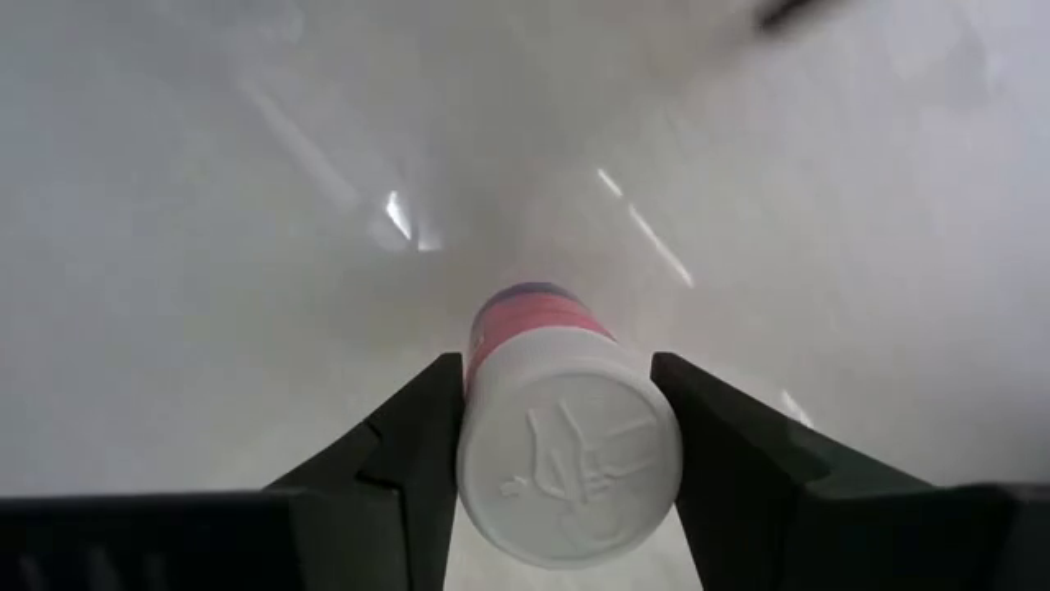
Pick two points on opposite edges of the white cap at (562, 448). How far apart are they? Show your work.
True size ≈ 3.5 cm
Edges: (460, 448), (678, 448)
Size in pixels = 678 − 460 = 218 px
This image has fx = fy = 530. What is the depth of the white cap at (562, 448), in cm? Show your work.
Distance from the camera = focal length × true size ÷ size in pixels = 530 × 3.5 ÷ 218 = 8.5 cm
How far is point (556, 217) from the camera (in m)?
0.185
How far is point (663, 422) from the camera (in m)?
0.084
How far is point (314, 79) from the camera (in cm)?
17.6
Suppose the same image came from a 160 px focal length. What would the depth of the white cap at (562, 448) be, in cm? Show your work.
Distance from the camera = focal length × true size ÷ size in pixels = 160 × 3.5 ÷ 218 = 2.6 cm
